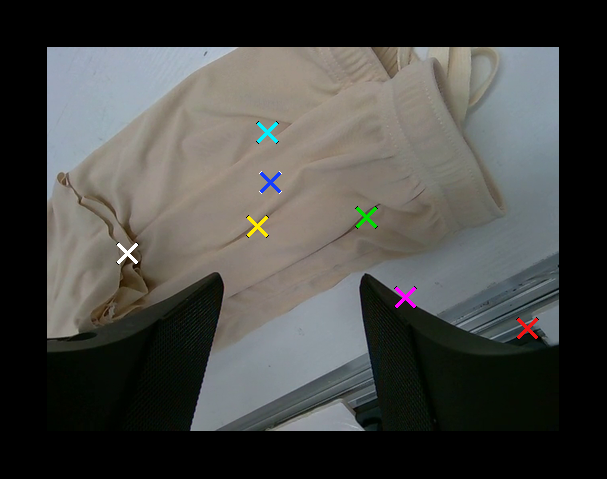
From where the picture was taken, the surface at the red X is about 260 mm away.
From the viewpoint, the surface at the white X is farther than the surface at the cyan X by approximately 81 mm.
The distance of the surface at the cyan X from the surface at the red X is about 274 mm.
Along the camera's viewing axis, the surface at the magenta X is 282 mm out.
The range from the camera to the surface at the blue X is 273 mm.
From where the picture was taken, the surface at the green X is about 250 mm away.
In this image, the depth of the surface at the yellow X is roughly 293 mm.
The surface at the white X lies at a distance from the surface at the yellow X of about 161 mm.
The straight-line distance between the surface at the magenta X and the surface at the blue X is 158 mm.
